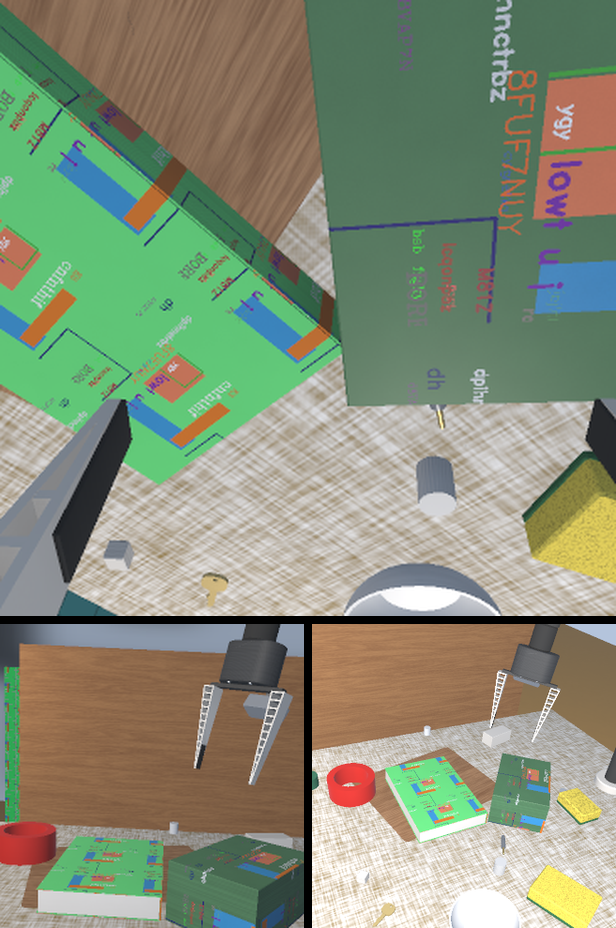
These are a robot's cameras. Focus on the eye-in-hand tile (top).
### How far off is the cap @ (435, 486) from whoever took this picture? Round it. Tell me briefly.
From the lens, the cap @ (435, 486) is about 37 centimeters away.

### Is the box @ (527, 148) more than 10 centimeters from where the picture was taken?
Yes.

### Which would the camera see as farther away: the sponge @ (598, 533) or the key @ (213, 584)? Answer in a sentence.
Measured from the camera, the farther of the sponge @ (598, 533) and the key @ (213, 584) is the key.

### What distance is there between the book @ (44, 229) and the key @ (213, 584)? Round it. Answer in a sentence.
The distance of the book @ (44, 229) from the key @ (213, 584) is about 34 centimeters.

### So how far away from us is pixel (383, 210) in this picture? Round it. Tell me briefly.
Pixel (383, 210) appears at a camera distance of 20 centimeters.

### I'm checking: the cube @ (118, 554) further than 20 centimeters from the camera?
Yes.

